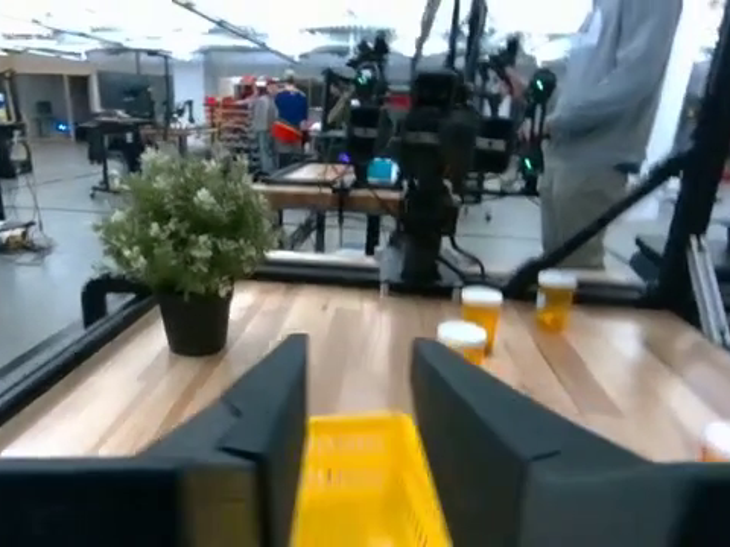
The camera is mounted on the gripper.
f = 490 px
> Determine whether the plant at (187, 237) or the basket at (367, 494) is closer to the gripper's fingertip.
the basket
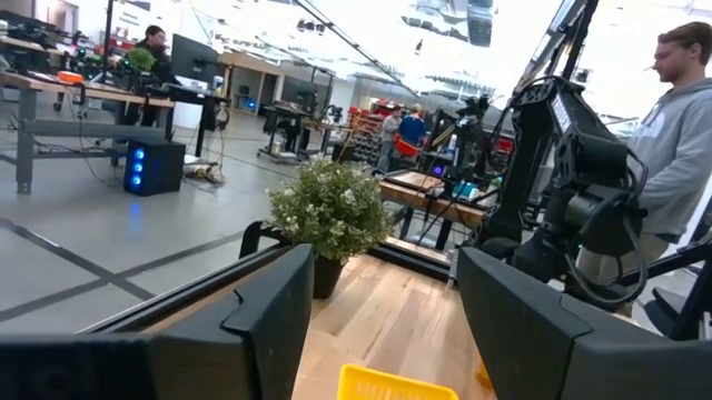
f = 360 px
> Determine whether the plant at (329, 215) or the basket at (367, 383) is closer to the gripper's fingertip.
the basket
